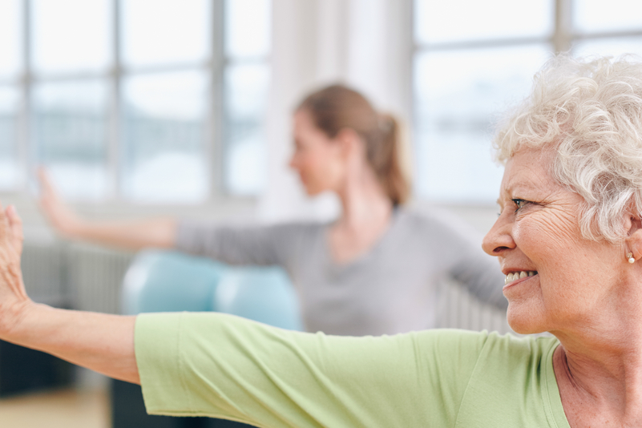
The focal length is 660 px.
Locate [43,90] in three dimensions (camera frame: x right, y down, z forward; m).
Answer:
(-0.81, -0.36, 1.96)

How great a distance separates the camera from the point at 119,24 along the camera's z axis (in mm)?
2256

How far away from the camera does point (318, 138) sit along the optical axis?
78.4 inches

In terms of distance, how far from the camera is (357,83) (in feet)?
10.7

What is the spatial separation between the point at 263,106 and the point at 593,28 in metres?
1.86

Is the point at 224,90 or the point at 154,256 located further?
the point at 224,90

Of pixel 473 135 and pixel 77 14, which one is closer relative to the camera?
pixel 77 14

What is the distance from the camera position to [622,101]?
0.88 meters

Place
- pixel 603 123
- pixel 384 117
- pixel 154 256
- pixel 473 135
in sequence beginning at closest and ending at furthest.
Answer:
pixel 603 123 < pixel 384 117 < pixel 154 256 < pixel 473 135

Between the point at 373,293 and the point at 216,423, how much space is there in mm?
1310

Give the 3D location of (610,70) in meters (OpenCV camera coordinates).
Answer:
(0.41, -0.20, 0.92)

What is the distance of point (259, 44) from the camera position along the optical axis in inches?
151

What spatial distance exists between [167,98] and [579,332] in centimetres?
308

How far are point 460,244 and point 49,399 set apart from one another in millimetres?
1263

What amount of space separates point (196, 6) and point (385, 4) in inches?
37.5

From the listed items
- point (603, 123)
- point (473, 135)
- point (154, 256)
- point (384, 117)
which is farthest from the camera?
point (473, 135)

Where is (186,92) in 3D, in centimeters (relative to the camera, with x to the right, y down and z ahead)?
(-77, -69, 380)

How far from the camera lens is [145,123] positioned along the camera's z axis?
3.15 m

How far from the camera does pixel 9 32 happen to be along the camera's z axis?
1.80m

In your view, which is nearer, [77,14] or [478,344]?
[478,344]

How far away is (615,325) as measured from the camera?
2.90ft

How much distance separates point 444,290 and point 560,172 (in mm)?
2136

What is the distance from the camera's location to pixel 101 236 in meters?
2.06
